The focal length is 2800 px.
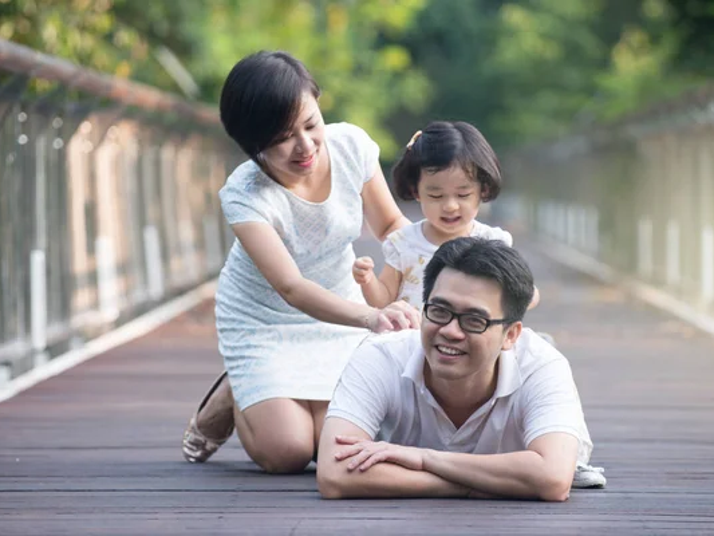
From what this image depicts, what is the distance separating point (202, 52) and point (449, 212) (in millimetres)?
29439

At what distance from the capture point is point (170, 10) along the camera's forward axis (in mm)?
38070

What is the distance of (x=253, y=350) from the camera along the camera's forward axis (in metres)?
10.2

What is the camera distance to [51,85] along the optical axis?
19171 millimetres

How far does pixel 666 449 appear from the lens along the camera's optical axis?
11.3m

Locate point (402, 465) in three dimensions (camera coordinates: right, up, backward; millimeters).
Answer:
(141, -613, -8689)

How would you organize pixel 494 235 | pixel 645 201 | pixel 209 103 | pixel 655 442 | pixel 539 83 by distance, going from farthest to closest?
1. pixel 539 83
2. pixel 209 103
3. pixel 645 201
4. pixel 655 442
5. pixel 494 235

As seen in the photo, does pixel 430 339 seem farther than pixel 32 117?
No

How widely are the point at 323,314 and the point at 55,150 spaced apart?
10693 mm

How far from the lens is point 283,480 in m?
9.84

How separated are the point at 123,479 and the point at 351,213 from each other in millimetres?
1280

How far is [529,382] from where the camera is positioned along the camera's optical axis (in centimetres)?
866

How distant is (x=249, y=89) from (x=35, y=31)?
59.0 ft

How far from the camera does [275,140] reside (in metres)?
9.33

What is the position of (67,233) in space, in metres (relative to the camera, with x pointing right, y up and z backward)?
(-2.10, 0.25, -20.32)

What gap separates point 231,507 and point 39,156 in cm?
1004

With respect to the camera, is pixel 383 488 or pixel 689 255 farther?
pixel 689 255

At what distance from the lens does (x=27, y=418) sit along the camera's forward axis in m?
13.1

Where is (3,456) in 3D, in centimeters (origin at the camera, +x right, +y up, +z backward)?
(-138, -73, -1093)

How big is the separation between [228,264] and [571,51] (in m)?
63.9

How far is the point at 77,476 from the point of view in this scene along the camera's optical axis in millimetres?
9990

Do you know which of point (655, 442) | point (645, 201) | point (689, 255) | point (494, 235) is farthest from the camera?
point (645, 201)

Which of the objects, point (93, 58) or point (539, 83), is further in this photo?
point (539, 83)
